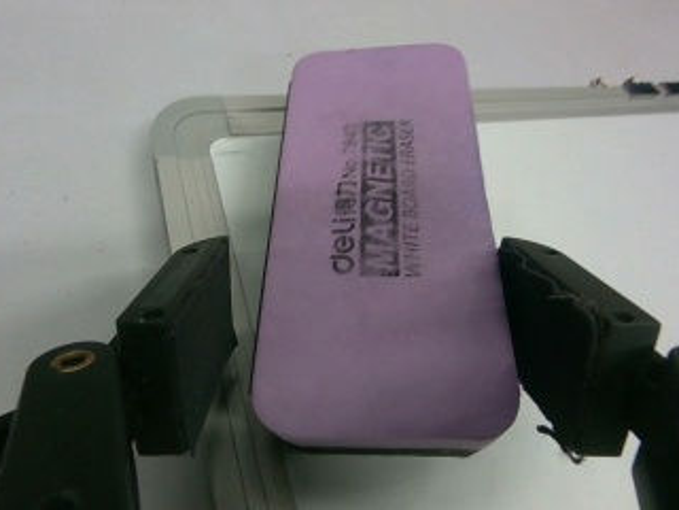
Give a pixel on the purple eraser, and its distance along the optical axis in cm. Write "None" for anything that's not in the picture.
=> 380,256, 9.0cm
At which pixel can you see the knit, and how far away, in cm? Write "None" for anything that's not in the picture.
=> None
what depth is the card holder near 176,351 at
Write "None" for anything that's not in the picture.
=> None
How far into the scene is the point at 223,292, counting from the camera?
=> 9.0cm.
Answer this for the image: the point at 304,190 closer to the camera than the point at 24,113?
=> Yes.
